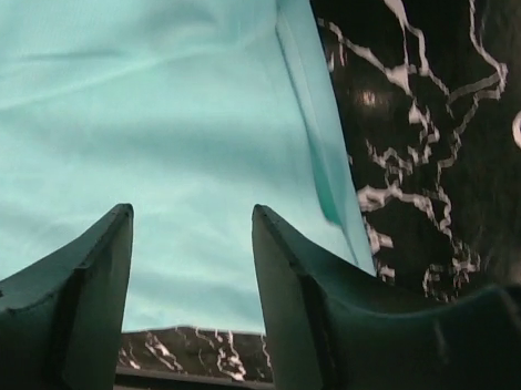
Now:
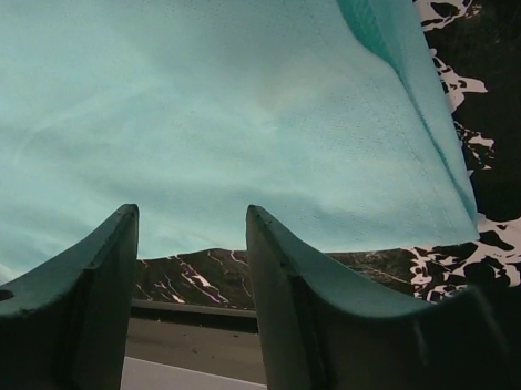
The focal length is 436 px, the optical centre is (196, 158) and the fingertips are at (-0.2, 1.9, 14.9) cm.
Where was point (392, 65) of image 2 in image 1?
[341, 227]
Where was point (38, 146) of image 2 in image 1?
[51, 237]
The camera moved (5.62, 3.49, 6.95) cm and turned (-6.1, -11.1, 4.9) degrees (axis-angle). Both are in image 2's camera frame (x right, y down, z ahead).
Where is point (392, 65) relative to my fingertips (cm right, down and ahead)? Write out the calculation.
Same point in image 1: (341, 227)
Lens distortion: small
With the camera's turn undone = (341, 227) rotated by (6.1, 11.1, -4.9) degrees = (444, 167)
Shift in y = 167 - 65 = 102 px
Pixels from centre = 167 - 158 = 9 px
Depth = (focal length * move down - pixels from centre * move ahead) / shift = (436 * 3.49 - 9 * 6.95) / 102 = (1521.64 - 62.55) / 102 = 1459.09 / 102 = 14.3 cm
Right of the camera = (x - centre x) * depth / focal length = (392 - 196) * 14.3 / 436 = 6.4 cm
Down from the camera = (y - centre y) * depth / focal length = (65 - 158) * 14.3 / 436 = -3.1 cm
Offset = (right, down, depth) - fingertips = (6.4, -3.1, 14.3) - (-0.2, 1.9, 14.9) = (6.6, -5.0, -0.6) cm
Between the fingers? no
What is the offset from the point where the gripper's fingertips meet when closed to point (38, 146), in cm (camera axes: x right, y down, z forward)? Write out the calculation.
Same point in image 1: (51, 237)
Lens distortion: small
With the camera's turn undone = (51, 237) rotated by (6.1, 11.1, -4.9) degrees = (146, 195)
Shift in x = 146 - 38 = 108 px
Pixels from centre = 146 - 196 = -50 px
Depth = (focal length * move right - pixels from centre * move ahead) / shift = (436 * 5.62 - (-50) * 6.95) / 108 = (2450.32 - (-347.5)) / 108 = 2797.82 / 108 = 25.9 cm
Right of the camera = (x - centre x) * depth / focal length = (38 - 196) * 25.9 / 436 = -9.4 cm
Down from the camera = (y - centre y) * depth / focal length = (146 - 158) * 25.9 / 436 = -0.7 cm
Offset = (right, down, depth) - fingertips = (-9.4, -0.7, 25.9) - (-0.2, 1.9, 14.9) = (-9.2, -2.6, 11.0) cm
Between the fingers? no
